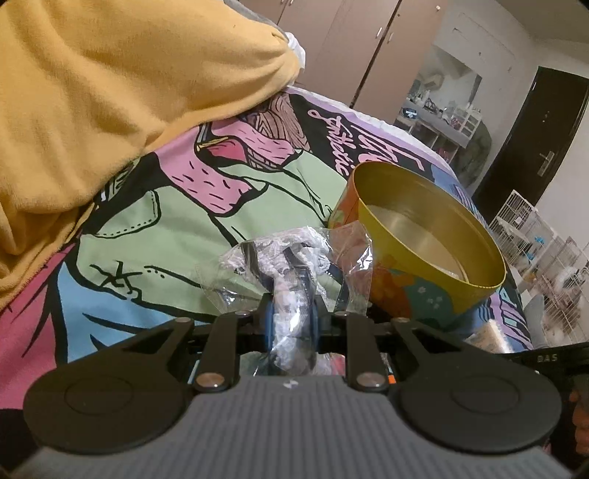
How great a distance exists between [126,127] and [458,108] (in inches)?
121.12

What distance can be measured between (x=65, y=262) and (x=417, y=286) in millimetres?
316

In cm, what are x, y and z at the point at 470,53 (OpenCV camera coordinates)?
(193.5, -195.4, 200.5)

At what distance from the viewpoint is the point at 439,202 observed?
0.442m

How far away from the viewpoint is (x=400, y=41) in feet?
5.456

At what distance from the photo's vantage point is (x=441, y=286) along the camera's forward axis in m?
0.243

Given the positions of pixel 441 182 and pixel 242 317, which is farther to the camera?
pixel 441 182

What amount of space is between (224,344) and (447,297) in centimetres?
25.4

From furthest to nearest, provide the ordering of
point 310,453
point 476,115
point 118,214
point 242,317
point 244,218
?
point 476,115, point 244,218, point 118,214, point 242,317, point 310,453

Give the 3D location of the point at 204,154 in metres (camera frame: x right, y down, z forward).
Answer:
(-0.132, -0.122, 0.392)

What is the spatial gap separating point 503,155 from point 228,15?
3.128 m

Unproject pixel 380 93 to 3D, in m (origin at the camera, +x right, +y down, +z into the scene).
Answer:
(0.729, -1.153, 1.956)

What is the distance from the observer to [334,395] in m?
0.054

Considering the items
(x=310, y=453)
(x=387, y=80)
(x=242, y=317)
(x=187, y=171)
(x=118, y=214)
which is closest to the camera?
(x=310, y=453)

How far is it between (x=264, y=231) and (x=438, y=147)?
2.806 metres

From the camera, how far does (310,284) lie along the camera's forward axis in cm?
15.3

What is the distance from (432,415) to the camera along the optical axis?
4.3 centimetres

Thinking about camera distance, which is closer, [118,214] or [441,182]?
[118,214]

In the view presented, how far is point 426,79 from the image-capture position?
230.2 centimetres

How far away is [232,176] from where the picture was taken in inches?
14.45

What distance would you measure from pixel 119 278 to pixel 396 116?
2.393m

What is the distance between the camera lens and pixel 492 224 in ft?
5.720

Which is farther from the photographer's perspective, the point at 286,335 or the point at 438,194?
the point at 438,194
